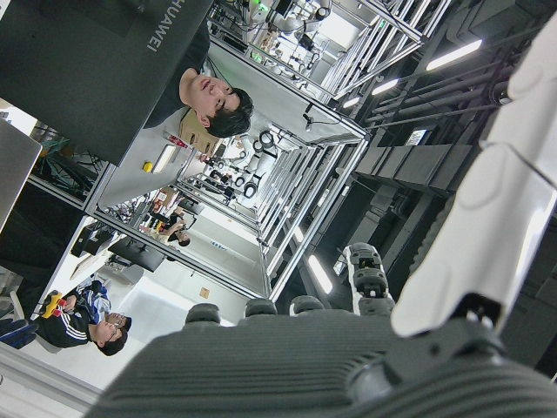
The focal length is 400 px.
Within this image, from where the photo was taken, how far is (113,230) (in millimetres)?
2600

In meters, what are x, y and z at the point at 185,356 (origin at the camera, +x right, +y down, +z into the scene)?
(-0.020, 0.030, 0.084)

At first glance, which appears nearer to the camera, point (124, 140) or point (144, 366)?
point (144, 366)

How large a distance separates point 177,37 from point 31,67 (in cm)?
27.4

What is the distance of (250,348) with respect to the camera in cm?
8.7

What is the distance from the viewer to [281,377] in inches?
3.08

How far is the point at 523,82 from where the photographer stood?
8.6cm

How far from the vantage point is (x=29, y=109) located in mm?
740

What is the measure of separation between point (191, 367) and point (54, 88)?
0.801 metres

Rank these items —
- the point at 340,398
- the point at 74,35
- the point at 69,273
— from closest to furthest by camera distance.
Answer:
the point at 340,398, the point at 74,35, the point at 69,273

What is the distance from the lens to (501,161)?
0.081 metres

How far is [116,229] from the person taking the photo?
7.675ft

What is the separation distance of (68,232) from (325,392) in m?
2.551

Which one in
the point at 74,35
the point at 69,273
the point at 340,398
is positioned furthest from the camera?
the point at 69,273

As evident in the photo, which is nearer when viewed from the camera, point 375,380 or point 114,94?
point 375,380

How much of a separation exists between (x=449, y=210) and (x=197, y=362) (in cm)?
6.4

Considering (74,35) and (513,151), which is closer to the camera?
(513,151)

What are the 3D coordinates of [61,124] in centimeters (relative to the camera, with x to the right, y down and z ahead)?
(-39.9, -16.1, 73.6)

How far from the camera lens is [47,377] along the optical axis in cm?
61.6

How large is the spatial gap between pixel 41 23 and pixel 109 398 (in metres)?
0.846

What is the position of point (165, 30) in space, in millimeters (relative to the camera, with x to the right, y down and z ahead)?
(-203, -324, 719)

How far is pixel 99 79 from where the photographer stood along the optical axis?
0.725 m
